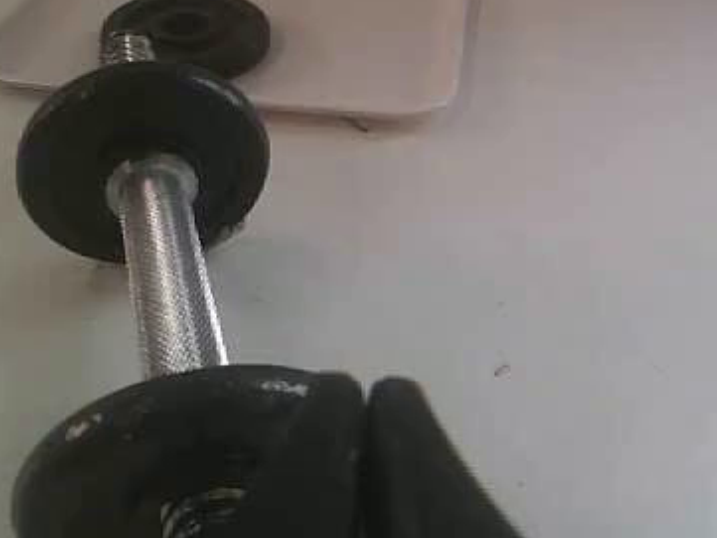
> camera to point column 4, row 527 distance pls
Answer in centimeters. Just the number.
30.0
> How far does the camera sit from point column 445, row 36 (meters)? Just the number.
0.548
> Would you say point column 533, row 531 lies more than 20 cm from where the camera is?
Yes.
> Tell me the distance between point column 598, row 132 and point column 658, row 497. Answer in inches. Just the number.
8.4
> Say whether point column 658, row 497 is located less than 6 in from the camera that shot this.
No.
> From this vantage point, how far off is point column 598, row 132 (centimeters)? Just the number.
46.9
